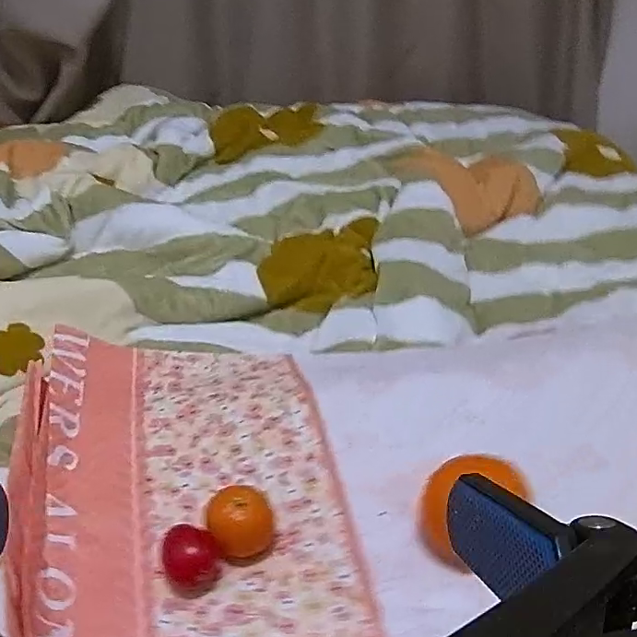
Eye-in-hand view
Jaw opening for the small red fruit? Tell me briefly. 2.9 cm or so.
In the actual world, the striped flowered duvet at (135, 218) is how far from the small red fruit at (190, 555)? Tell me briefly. About 68.6 cm, straight-line.
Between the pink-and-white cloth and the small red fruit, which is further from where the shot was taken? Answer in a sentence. The pink-and-white cloth is the more distant one.
